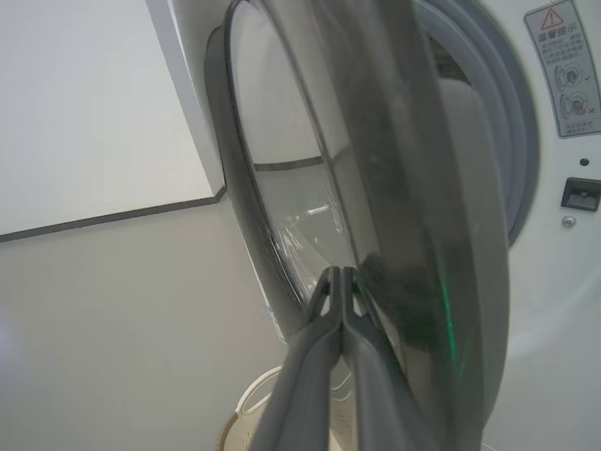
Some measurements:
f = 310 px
Which one is farther, camera-wise: the spot at pixel (108, 257) or the spot at pixel (129, 212)? The spot at pixel (129, 212), by depth.
Which one is farther, camera-wise: the spot at pixel (177, 205) or the spot at pixel (91, 333)? The spot at pixel (177, 205), by depth.
Which one is farther, camera-wise: the spot at pixel (76, 66) or the spot at pixel (587, 131)? The spot at pixel (76, 66), by depth.
How far apart, point to point, are the spot at pixel (91, 333) and the spot at pixel (129, 212)? Measure in feet. Somewhere around 2.9 feet.
camera to the spot at pixel (192, 245) distance pls
Measure in feet. I'd say 4.2 feet.
How long would a straight line from the spot at pixel (108, 257) to the spot at pixel (192, 245) be? Measure in feet. About 1.2 feet.
